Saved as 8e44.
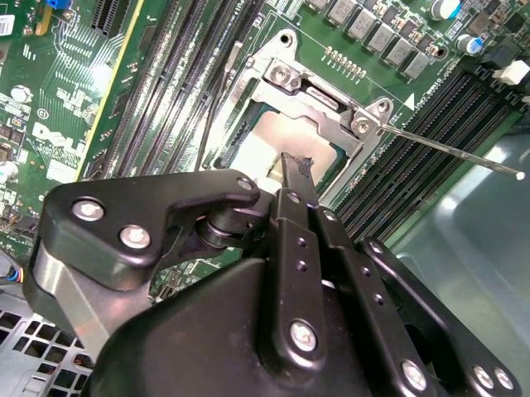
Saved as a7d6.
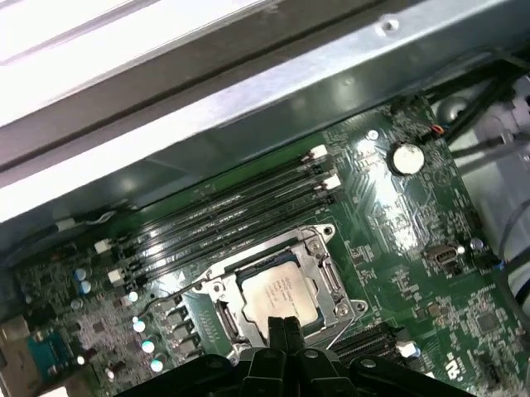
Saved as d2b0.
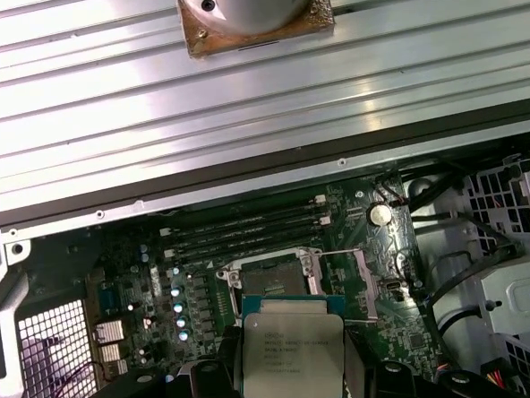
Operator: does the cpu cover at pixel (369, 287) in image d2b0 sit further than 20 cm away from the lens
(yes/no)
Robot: Yes.
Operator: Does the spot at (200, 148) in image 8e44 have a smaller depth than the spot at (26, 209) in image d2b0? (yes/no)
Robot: Yes.
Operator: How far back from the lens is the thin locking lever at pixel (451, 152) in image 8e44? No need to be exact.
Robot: 11 cm.
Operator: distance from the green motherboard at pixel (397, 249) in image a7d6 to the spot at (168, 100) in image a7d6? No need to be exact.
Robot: 19 cm.
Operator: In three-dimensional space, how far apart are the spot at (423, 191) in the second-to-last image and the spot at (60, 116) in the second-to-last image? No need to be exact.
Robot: 21 cm.
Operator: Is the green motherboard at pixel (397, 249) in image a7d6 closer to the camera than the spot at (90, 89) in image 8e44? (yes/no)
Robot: No.
